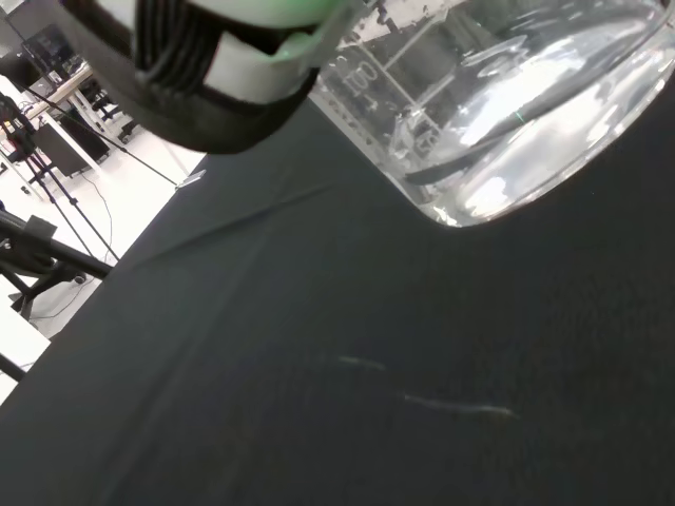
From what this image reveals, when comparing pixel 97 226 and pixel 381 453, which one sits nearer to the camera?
pixel 381 453

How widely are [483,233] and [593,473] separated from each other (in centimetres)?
16.8

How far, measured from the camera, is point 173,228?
0.708 m

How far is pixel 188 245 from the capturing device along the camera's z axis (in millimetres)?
633

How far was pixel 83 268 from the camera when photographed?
72.6cm

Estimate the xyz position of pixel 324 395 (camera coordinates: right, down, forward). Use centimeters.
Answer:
(-0.8, 7.3, 33.1)

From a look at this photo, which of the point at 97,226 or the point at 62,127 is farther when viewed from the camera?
the point at 62,127

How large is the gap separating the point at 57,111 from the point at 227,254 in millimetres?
5481

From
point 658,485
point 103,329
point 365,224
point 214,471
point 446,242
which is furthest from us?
point 103,329

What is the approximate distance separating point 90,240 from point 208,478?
4026mm

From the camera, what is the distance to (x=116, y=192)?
15.356 ft

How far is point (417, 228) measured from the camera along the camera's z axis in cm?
40.9

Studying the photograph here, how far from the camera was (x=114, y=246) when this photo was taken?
3683 millimetres

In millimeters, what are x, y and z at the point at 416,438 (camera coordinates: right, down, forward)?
(32, 78, 275)

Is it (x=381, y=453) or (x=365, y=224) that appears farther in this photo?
(x=365, y=224)

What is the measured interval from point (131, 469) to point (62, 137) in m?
5.489

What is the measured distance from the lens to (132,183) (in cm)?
461.8

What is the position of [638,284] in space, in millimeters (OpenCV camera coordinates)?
(125, 13, 272)

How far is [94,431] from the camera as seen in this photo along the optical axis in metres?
0.443

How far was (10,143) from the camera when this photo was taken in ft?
17.986

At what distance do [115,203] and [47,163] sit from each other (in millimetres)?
1483

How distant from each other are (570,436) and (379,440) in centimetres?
8.5

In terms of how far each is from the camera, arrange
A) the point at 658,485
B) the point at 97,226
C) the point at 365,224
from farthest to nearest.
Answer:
the point at 97,226 > the point at 365,224 > the point at 658,485
